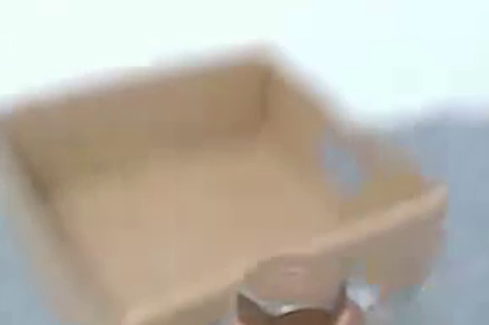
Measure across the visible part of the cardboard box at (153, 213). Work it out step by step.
Real size ~ 20.2 cm
Edges: (33, 256), (373, 137)
Apparent size = sqrt((373 - 33)**2 + (256 - 137)**2) = 360 px
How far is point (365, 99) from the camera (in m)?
0.599
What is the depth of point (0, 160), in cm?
41.3
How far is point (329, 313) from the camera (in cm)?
10.8
